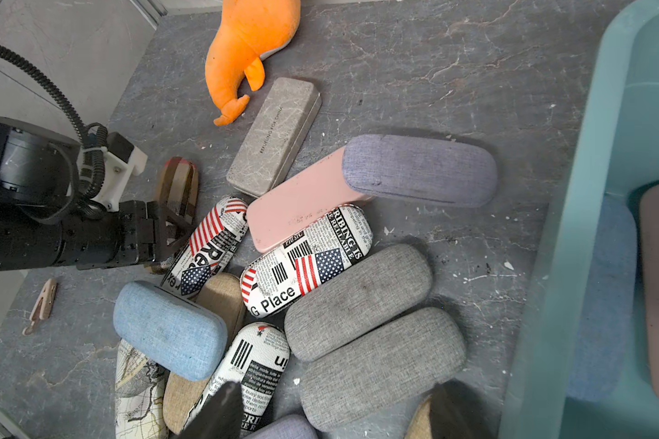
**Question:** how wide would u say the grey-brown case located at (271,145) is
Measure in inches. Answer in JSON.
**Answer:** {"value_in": 2.9}

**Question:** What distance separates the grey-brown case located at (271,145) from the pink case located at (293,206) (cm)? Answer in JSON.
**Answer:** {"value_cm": 9.4}

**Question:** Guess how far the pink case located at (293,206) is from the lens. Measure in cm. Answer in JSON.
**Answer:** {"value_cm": 36.7}

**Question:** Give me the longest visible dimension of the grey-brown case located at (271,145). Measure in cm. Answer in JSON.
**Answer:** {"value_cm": 16.4}

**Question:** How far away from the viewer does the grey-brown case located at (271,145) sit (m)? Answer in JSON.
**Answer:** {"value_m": 0.408}

